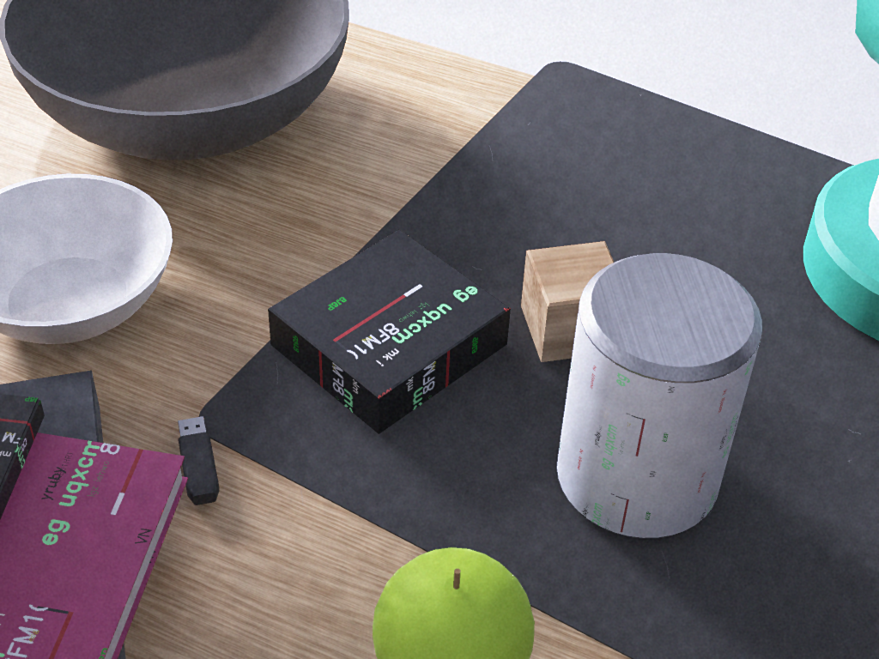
Say which is more distant from the camera: point <25, 620> or the box at <389, 329>.

box at <389, 329>

Say which is more distant from the camera: the can at <655, 393> or the bowl at <76, 256>.

bowl

Say which is more distant from the camera: point <395, 30> or point <7, 220>.

point <395, 30>

Say which is more distant from the camera: the USB stick at <198, 461> or point <157, 131>.

point <157, 131>

Say which is more distant from the camera: point <483, 224> or point <413, 444>.

point <483, 224>

Find the distance between point <833, 167> and the camera. Measure in metres. Round it.

0.81

Tell me the distance between the USB stick at <198, 461> and the box at <389, 329>. Measure in metres. Round it.

0.11

